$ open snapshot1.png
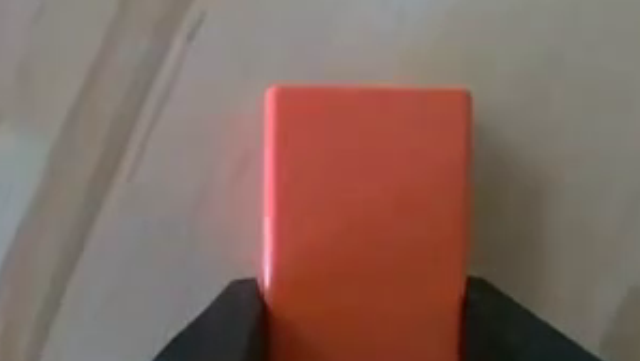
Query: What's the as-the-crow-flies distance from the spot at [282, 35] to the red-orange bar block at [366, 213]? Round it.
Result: 3cm.
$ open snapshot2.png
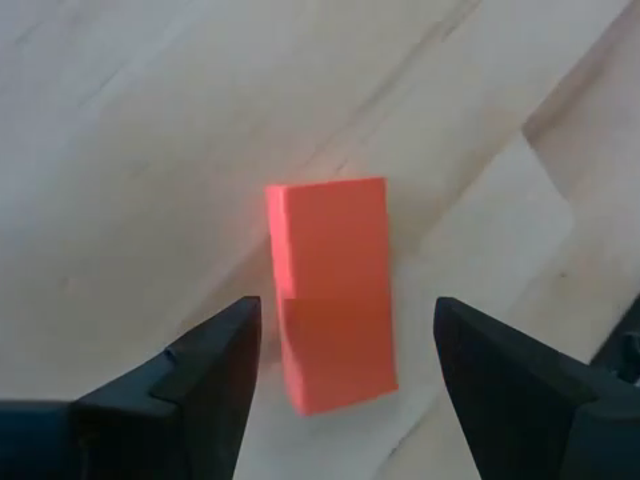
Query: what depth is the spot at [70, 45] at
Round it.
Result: 10cm.
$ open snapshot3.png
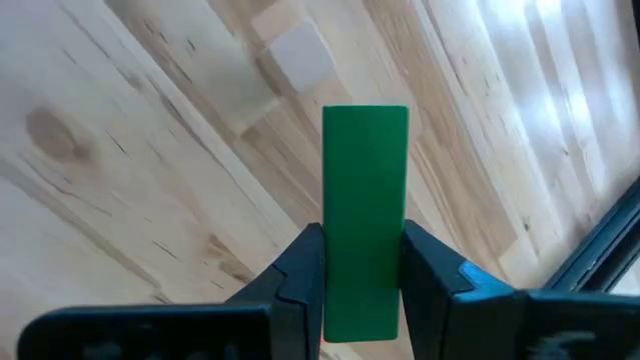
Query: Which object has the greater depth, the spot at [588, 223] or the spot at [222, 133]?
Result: The spot at [588, 223].
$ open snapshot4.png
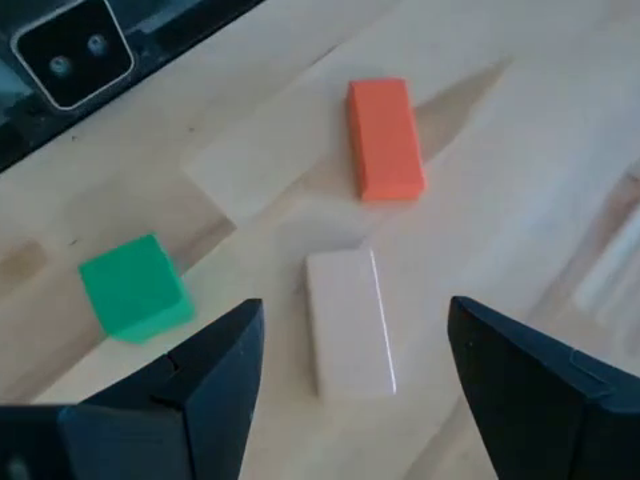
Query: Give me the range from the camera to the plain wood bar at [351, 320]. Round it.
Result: 18cm.
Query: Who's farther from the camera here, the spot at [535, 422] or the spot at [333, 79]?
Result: The spot at [333, 79].
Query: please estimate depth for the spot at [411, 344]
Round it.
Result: 19cm.
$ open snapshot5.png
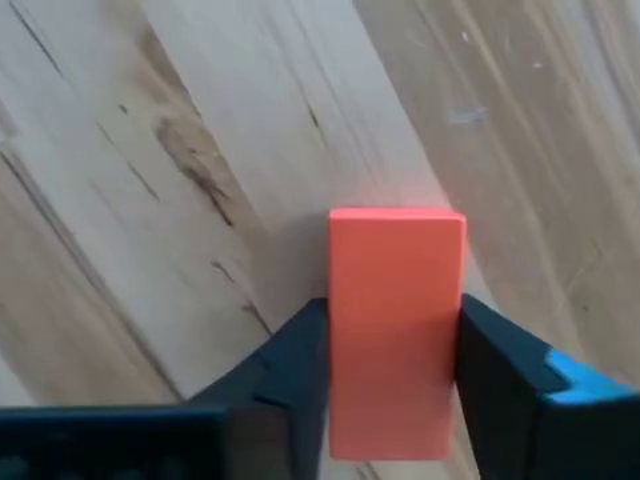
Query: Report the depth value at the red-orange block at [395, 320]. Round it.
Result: 9cm.
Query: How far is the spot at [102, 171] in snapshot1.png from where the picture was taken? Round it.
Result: 10cm.
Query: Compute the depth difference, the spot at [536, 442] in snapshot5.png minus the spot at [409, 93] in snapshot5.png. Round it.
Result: -4cm.
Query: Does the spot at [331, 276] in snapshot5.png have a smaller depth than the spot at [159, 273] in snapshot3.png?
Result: Yes.
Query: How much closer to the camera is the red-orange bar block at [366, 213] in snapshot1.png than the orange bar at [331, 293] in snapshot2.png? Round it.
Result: 2cm.
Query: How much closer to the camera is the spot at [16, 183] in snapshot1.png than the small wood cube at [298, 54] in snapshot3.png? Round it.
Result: 11cm.
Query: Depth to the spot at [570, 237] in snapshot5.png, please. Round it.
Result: 10cm.
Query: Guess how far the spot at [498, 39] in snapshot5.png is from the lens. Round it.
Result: 9cm.
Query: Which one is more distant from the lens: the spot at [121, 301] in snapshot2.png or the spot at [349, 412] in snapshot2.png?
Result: The spot at [349, 412] in snapshot2.png.
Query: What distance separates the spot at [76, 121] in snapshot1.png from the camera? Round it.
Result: 10cm.
